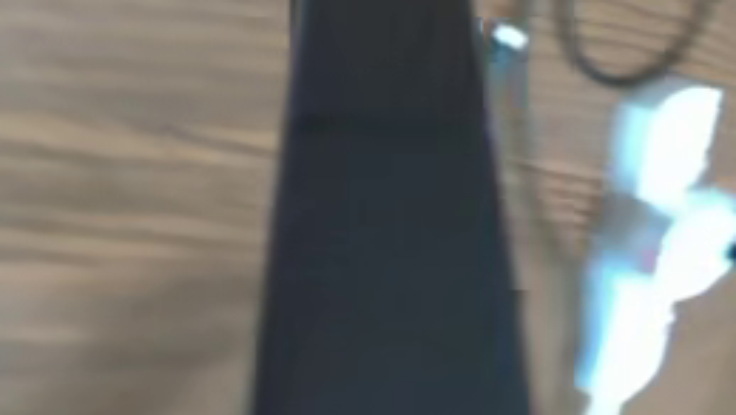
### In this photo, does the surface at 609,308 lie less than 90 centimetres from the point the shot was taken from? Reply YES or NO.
YES

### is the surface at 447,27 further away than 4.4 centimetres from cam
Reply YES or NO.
YES

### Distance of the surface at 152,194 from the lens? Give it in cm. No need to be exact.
About 29 centimetres

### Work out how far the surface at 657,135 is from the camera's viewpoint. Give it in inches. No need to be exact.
About 20 inches

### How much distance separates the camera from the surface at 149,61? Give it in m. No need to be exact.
About 0.27 metres

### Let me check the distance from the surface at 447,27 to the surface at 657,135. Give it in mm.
About 446 millimetres

